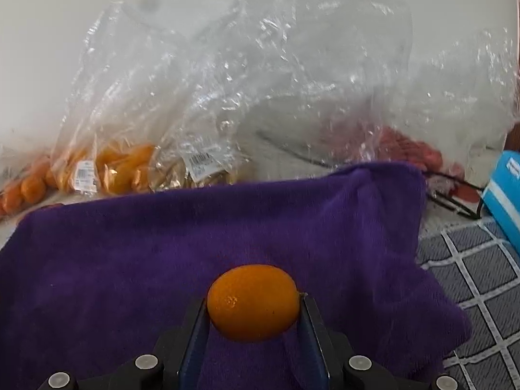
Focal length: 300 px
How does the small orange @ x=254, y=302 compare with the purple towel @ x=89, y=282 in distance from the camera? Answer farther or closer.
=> closer
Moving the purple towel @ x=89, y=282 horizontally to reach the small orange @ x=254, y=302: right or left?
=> right
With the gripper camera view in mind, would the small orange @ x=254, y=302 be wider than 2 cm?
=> yes
